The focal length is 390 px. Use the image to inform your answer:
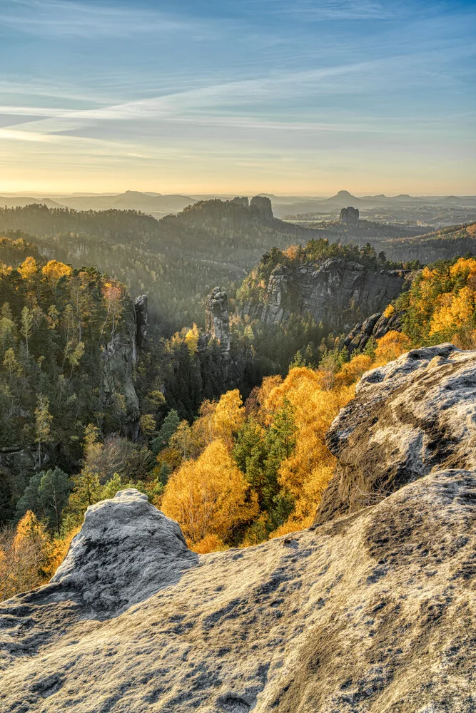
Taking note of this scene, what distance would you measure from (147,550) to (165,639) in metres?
3.19

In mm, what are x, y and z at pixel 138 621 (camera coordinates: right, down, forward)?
(-1914, 5079, 7441)

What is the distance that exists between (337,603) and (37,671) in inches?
203

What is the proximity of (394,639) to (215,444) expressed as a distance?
116 ft

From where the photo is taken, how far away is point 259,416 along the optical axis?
191ft

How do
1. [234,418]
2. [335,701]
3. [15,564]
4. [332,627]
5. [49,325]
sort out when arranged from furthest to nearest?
[49,325], [234,418], [15,564], [332,627], [335,701]

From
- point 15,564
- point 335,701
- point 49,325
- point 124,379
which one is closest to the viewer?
point 335,701

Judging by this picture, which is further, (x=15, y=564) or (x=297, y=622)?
(x=15, y=564)

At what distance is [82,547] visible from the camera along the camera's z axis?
1009 centimetres

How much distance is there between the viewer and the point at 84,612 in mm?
8453

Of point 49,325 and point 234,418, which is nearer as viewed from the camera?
point 234,418

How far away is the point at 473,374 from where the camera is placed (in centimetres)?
1044

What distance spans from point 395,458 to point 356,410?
467 cm

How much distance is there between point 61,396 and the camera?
207 ft

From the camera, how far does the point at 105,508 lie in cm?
1110

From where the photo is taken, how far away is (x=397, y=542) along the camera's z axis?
6.30 m

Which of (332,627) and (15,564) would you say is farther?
(15,564)

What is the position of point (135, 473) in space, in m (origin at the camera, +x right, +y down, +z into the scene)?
(-15.34, 17.64, 58.38)

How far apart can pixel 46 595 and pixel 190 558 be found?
3.38 meters

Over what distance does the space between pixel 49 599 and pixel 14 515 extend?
45.6 meters

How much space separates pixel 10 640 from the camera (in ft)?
24.2

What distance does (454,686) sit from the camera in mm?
3713

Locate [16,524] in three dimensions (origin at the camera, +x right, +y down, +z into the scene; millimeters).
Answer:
(-25482, 19296, 44594)
